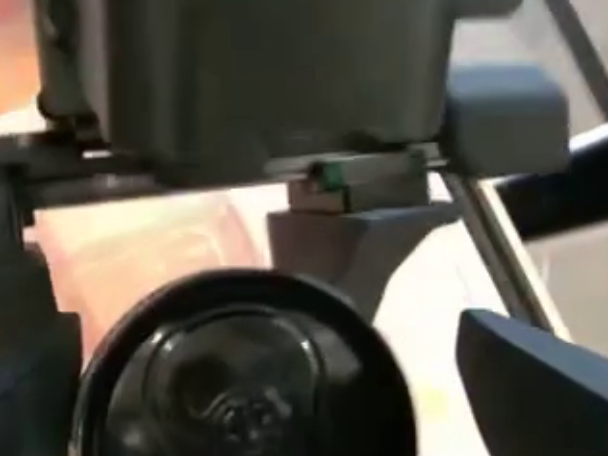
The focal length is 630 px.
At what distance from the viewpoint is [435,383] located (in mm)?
392

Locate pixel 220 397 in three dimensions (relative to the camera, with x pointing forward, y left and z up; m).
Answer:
(0.099, 0.014, -0.027)

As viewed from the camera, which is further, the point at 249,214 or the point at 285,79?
the point at 249,214

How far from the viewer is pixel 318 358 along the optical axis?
0.341 feet

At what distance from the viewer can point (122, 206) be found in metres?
0.349

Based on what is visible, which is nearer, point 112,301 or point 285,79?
point 285,79

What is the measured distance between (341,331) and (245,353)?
1.6cm

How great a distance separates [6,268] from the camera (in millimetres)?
119

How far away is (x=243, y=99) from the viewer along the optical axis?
7.6cm

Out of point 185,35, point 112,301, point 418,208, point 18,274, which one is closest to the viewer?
point 185,35

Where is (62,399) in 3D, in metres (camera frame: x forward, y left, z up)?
(0.091, 0.036, -0.026)

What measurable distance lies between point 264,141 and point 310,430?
50 mm

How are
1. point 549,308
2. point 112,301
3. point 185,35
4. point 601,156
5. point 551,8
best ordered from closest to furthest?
1. point 185,35
2. point 112,301
3. point 549,308
4. point 601,156
5. point 551,8

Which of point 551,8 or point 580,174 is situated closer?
point 580,174

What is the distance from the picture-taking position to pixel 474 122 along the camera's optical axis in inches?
5.83

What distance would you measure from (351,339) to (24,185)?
0.240 ft

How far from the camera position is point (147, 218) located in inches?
13.86

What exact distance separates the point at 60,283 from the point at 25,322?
220 mm

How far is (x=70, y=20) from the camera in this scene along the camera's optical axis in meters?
0.106

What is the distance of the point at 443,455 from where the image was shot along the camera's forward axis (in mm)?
385

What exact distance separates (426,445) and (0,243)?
0.322 m

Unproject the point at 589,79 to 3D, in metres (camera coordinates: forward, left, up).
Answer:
(1.664, -0.708, 0.370)

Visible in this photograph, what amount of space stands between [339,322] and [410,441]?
23mm
